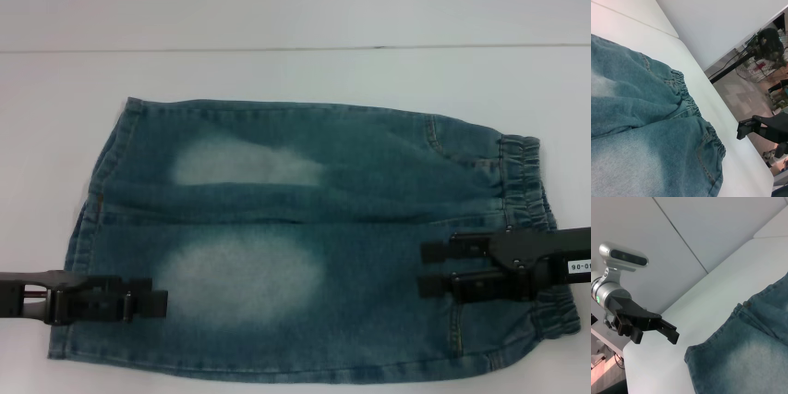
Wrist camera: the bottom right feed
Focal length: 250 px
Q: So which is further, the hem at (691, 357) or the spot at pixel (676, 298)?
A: The spot at pixel (676, 298), it's more distant.
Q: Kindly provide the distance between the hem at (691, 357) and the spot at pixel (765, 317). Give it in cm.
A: Around 16.9 cm.
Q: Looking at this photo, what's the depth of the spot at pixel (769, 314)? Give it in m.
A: Roughly 0.483 m.
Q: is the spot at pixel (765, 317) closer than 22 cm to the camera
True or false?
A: false
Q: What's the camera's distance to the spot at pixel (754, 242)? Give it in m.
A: 0.866 m, roughly.
